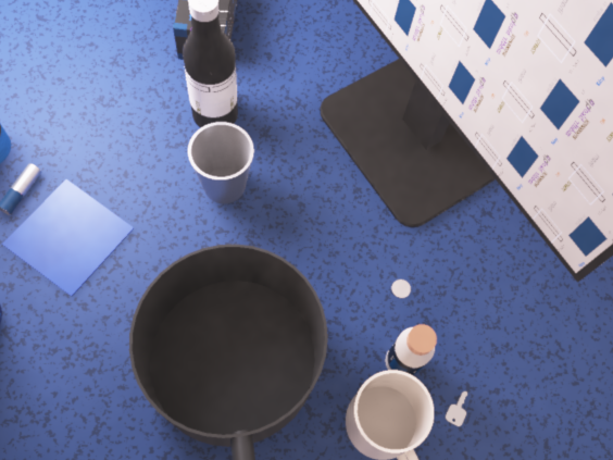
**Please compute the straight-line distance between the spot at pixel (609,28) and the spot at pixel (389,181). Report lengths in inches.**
16.7

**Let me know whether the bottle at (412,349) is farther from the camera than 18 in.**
Yes.

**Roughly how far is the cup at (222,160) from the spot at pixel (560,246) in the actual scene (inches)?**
16.7

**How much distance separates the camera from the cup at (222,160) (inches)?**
37.2

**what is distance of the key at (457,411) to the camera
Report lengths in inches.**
34.0

